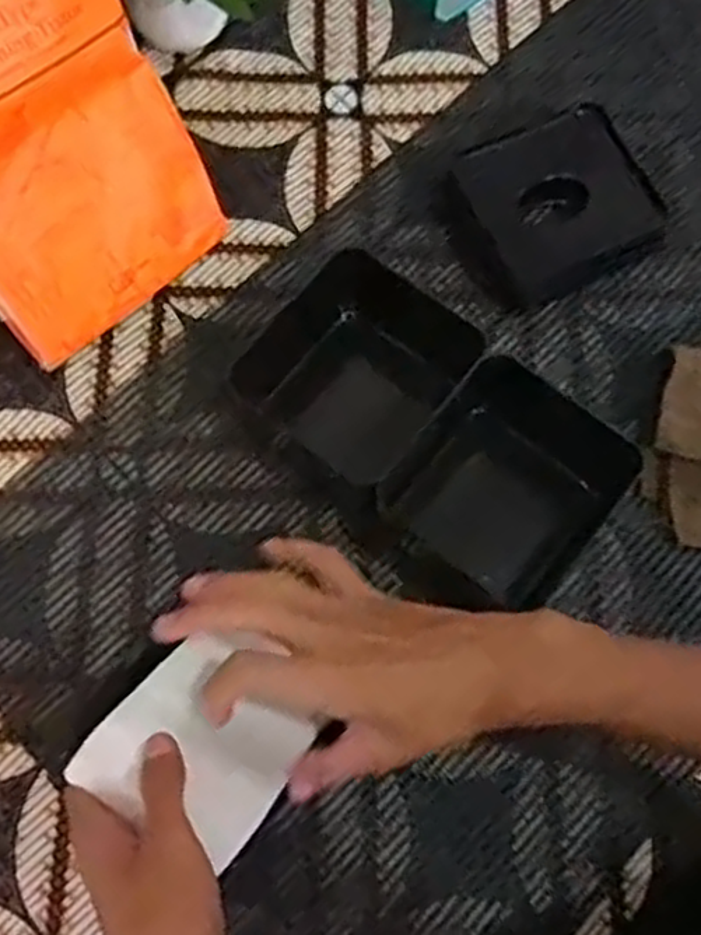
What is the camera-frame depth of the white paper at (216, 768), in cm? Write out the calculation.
Opposite edges: (257, 641), (135, 824)
Physical size across the view ≈ 11.0 cm
Size in pixels = √((257 - 135)² + (824 - 641)²) = 220 px
Focal length ≈ 980 px
Depth = focal length · physical size / size in pixels = 980 · 11.0 / 220 = 49.0 cm
